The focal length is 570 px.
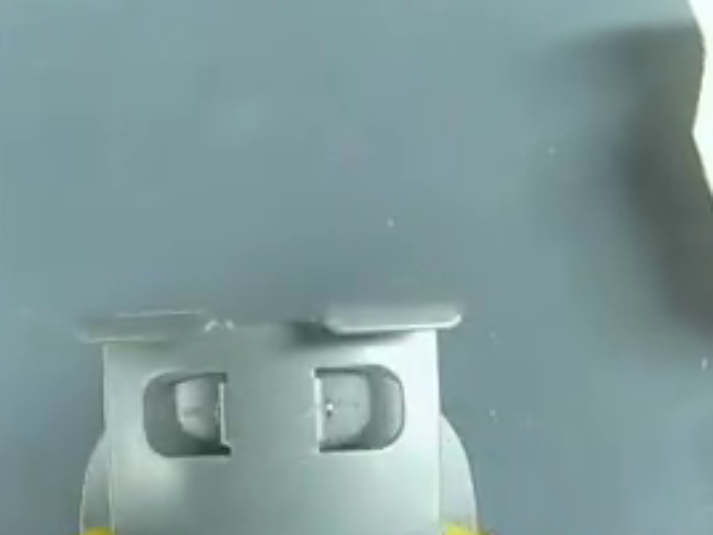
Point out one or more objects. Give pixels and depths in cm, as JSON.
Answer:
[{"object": "phone stand", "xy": [262, 475], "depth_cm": 9.4}, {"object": "table", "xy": [469, 73], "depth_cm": 25.5}]

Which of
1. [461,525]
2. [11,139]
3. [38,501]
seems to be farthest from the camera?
[11,139]

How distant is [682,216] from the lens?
0.778 feet

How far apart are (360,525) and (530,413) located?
0.449 ft

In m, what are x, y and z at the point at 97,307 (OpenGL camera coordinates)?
(-0.111, -0.016, -0.222)

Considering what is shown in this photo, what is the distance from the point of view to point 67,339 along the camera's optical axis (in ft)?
0.716

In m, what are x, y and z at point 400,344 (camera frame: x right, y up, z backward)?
(0.008, -0.014, -0.104)

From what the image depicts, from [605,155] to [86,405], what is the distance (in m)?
0.259

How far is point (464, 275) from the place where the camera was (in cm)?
22.8

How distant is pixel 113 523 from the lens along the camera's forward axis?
8.9cm

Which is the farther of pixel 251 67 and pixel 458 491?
pixel 251 67

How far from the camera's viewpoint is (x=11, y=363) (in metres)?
0.215

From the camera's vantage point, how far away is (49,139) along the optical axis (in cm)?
24.6

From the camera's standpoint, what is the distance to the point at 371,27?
26.2cm

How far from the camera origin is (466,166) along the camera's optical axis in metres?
0.241

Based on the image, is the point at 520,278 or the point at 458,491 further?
the point at 520,278

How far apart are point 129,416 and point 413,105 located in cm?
19.8

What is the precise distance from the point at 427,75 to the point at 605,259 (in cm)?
11.6
